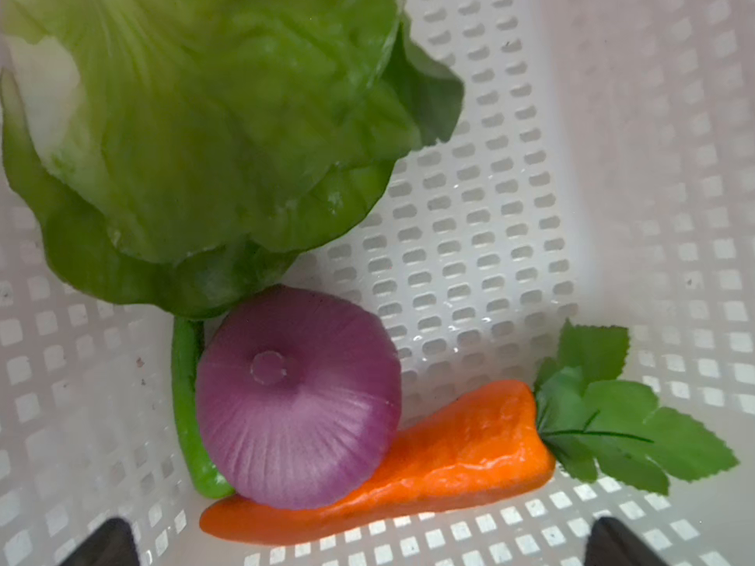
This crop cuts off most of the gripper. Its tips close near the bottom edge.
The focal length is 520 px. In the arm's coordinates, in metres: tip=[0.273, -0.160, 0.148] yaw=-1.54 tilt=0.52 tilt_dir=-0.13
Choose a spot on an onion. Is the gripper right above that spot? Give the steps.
Onion: pixel (301, 368)
Where the gripper would land: (332, 432)
Gap right in the picture ≈ -0.010 m
Gap up in the picture ≈ 0.019 m
Picture right, in the arm's axes = (cos(yaw), sin(yaw)) = (cos(-1.54), sin(-1.54)) = (0.031, -1.000)
Picture up, in the arm's axes = (-sin(yaw), cos(yaw)) = (1.000, 0.031)
Move = gap right * picture right + gap up * picture up = -0.010 * (0.031, -1.000) + 0.019 * (1.000, 0.031) = (0.019, 0.011) m
Goal = tip + move = (0.273, -0.160) + (0.019, 0.011) = (0.292, -0.149) m
Length of the move = sqrt(0.019^2 + 0.011^2) = 0.022 m
Lined up (within 0.02 m)? 0.022 >= 0.02, so no
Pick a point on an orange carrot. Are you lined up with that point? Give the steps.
Orange carrot: pixel (472, 455)
Where the gripper would land: (332, 432)
Gap right in the picture ≈ 0.054 m
Gap up in the picture ≈ -0.016 m
Picture right, in the arm's axes = (cos(yaw), sin(yaw)) = (cos(-1.54), sin(-1.54)) = (0.031, -1.000)
Picture up, in the arm's axes = (-sin(yaw), cos(yaw)) = (1.000, 0.031)
Move = gap right * picture right + gap up * picture up = 0.054 * (0.031, -1.000) + (-0.016) * (1.000, 0.031) = (-0.014, -0.054) m
Goal = tip + move = (0.273, -0.160) + (-0.014, -0.054) = (0.259, -0.214) m
Length of the move = sqrt((-0.014)^2 + (-0.054)^2) = 0.056 m
Lined up (within 0.02 m)? 0.056 >= 0.02, so no
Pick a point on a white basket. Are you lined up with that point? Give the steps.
White basket: pixel (663, 183)
Where the gripper would land: (332, 432)
Gap right in the picture ≈ 0.126 m
Gap up in the picture ≈ 0.080 m
Picture right, in the arm's axes = (cos(yaw), sin(yaw)) = (cos(-1.54), sin(-1.54)) = (0.031, -1.000)
Picture up, in the arm's axes = (-sin(yaw), cos(yaw)) = (1.000, 0.031)
Move = gap right * picture right + gap up * picture up = 0.126 * (0.031, -1.000) + 0.080 * (1.000, 0.031) = (0.084, -0.124) m
Goal = tip + move = (0.273, -0.160) + (0.084, -0.124) = (0.357, -0.284) m
Length of the move = sqrt(0.084^2 + (-0.124)^2) = 0.150 m
Lined up (within 0.02 m)? 0.150 >= 0.02, so no
